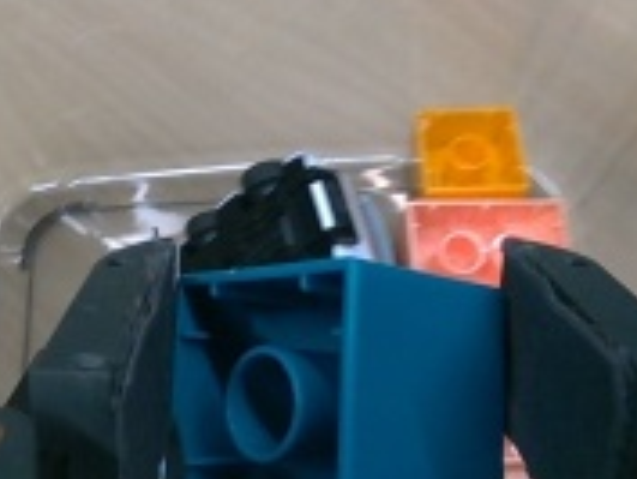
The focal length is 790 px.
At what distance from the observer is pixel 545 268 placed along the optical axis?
0.09 metres

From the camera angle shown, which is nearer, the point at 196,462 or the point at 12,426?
the point at 12,426

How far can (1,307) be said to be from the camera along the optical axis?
25.2cm

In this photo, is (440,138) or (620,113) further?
(620,113)

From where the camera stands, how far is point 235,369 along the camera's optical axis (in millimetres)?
95

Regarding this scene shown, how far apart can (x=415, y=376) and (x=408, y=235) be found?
0.479ft

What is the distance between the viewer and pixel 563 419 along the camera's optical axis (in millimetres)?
85

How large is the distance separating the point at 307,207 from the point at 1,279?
0.12 meters

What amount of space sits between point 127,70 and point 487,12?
140 mm

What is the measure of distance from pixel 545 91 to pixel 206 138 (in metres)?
0.12

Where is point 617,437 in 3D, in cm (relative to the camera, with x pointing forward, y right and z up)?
(7.4, 2.8, -1.9)

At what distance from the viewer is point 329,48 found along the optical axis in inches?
11.75

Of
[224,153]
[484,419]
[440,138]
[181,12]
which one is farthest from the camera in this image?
[181,12]

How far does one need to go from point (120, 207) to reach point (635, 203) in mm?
177

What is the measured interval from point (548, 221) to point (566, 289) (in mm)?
157

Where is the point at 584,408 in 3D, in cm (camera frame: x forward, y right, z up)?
(8.0, 2.7, -1.7)

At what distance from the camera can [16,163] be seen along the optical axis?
0.903 ft

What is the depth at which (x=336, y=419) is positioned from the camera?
0.297 feet

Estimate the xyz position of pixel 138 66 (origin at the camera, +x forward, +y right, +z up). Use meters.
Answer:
(0.294, -0.068, 0.065)

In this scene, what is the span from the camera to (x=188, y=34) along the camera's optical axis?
30.0 centimetres

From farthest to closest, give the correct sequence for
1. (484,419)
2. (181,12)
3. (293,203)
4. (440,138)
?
(181,12), (440,138), (293,203), (484,419)

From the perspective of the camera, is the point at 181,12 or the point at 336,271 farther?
the point at 181,12

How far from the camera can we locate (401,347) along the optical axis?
90 mm
